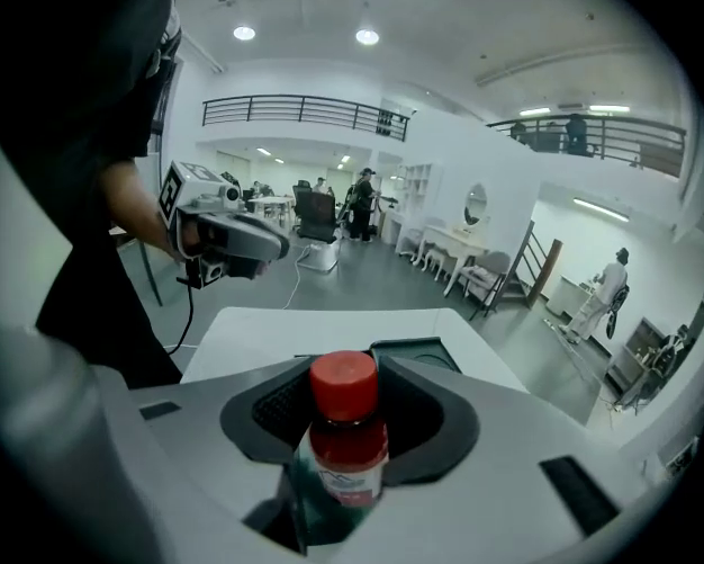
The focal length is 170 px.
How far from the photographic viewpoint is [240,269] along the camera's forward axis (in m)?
0.191

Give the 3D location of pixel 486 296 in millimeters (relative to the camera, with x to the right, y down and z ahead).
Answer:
(1490, 169, 1600)

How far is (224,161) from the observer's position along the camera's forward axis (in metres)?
3.968

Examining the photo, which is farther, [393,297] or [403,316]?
[393,297]

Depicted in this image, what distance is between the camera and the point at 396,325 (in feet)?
1.427

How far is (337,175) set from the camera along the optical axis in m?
5.080

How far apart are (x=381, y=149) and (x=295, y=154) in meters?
2.702

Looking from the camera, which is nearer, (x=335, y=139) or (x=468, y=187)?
(x=468, y=187)

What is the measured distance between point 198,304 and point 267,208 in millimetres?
2664

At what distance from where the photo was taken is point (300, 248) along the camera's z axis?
278.7 centimetres

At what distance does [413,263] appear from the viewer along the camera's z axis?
2.978 metres

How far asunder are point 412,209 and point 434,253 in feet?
4.599

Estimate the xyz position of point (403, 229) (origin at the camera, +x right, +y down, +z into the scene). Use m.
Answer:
(1.006, -1.039, 3.186)

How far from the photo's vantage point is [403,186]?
3729 millimetres

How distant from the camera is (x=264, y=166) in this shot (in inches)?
185.05

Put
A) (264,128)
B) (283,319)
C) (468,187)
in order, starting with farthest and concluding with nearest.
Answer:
(264,128), (468,187), (283,319)

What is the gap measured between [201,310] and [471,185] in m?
3.750
